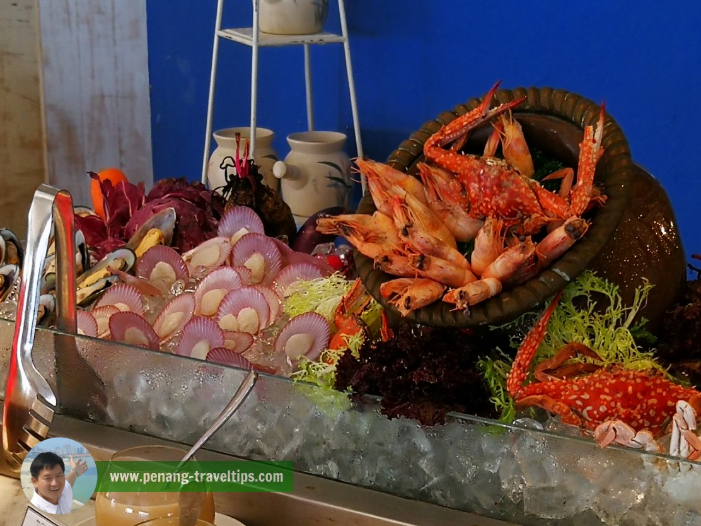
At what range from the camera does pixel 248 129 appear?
2.75 m

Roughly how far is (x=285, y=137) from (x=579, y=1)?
1.33 meters

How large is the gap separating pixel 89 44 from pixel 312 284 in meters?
2.66

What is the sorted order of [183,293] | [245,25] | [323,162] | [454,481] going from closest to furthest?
[454,481], [183,293], [323,162], [245,25]

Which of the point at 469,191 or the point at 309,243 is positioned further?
the point at 309,243

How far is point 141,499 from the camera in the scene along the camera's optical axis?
0.83 m

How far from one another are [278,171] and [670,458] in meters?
1.69

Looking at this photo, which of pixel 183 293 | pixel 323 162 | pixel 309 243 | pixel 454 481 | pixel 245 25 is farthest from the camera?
pixel 245 25

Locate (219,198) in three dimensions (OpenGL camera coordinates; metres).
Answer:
(-0.27, 0.14, -1.66)

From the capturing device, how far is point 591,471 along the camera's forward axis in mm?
841

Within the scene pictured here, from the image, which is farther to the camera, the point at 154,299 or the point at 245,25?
the point at 245,25

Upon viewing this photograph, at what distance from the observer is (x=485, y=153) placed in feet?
3.58

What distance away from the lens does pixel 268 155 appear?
266cm

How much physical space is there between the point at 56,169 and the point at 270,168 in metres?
1.36

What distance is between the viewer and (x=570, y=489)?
865 mm

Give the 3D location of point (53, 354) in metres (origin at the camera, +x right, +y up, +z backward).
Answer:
(-0.41, -0.13, -1.11)

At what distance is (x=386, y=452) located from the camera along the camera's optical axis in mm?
960

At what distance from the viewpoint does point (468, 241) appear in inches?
42.3

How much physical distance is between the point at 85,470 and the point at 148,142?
118 inches

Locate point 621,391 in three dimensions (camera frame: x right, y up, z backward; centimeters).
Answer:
(32, -15, -93)

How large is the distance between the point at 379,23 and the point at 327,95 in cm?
38

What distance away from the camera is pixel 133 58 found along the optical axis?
3564 millimetres

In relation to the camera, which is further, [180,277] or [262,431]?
[180,277]
